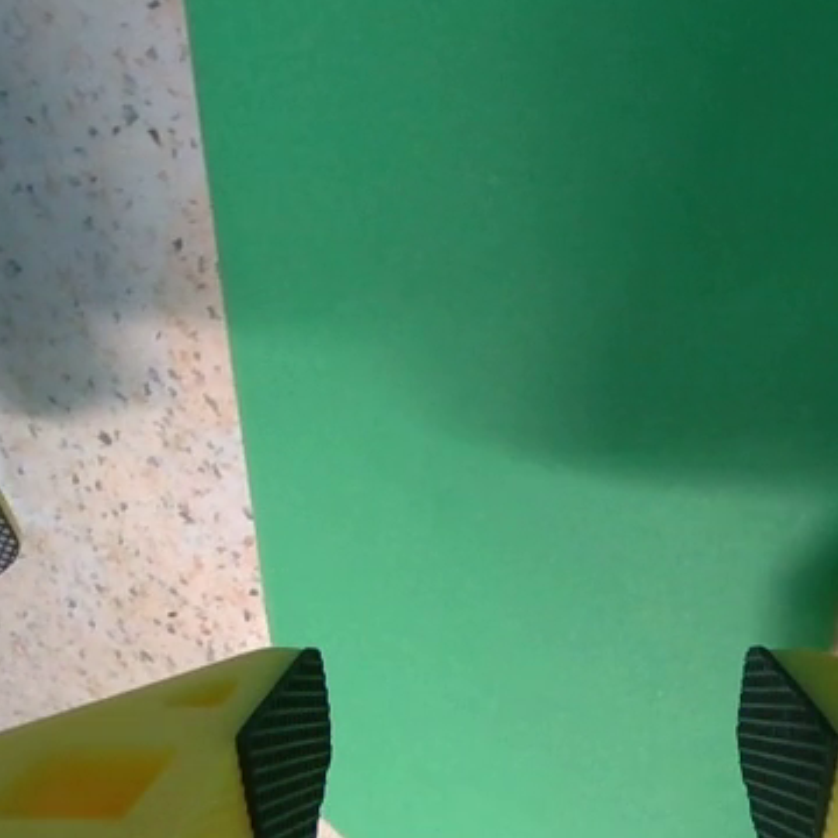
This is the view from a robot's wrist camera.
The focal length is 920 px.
(1) Up or down from the gripper's aim in the wrist cam: how far to the green sheet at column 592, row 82?
Solution: up: 5.7 centimeters
(2) Along the viewing direction, how far away is the green sheet?
Solution: about 8.9 centimeters
(3) How far should you strafe to line up with the green sheet?
Solution: right: 0.6 centimeters
